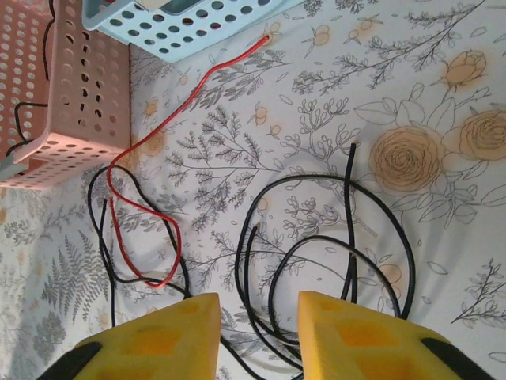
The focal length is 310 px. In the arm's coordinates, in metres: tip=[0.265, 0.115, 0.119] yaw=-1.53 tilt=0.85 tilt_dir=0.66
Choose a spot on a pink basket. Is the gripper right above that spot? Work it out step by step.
Pink basket: pixel (87, 71)
Where the gripper would land: (354, 282)
Error right in the picture ≈ -0.213 m
Error up in the picture ≈ 0.185 m
Picture right, in the arm's axes = (cos(yaw), sin(yaw)) = (cos(-1.53), sin(-1.53)) = (0.041, -0.999)
Picture up, in the arm's axes = (-sin(yaw), cos(yaw)) = (0.999, 0.041)
Move = error right * picture right + error up * picture up = -0.213 * (0.041, -0.999) + 0.185 * (0.999, 0.041) = (0.176, 0.220) m
New position = tip + move = (0.265, 0.115) + (0.176, 0.220) = (0.441, 0.335) m
Length of the move = sqrt(0.176^2 + 0.220^2) = 0.282 m
Lined up (within 0.02 m)? 0.282 >= 0.02, so no
